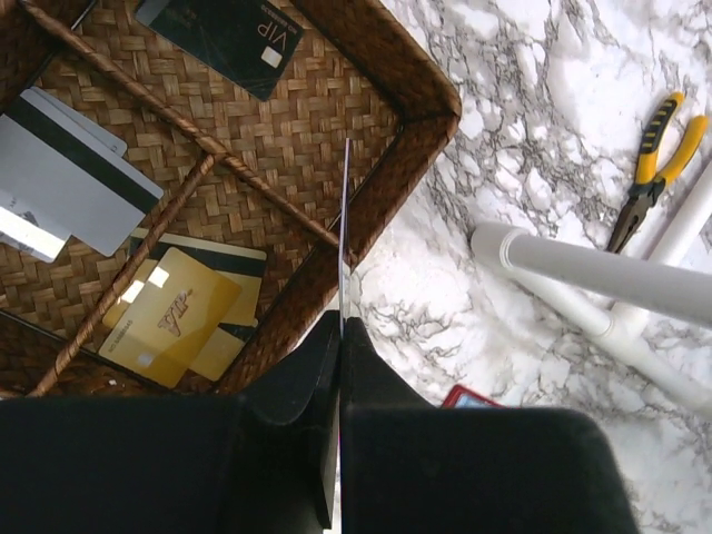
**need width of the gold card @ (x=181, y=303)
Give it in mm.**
55 millimetres.

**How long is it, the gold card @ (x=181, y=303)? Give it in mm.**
84 millimetres.

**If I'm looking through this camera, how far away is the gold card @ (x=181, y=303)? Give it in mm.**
288 millimetres.

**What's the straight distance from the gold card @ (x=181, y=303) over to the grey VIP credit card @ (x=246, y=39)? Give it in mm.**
172 millimetres.

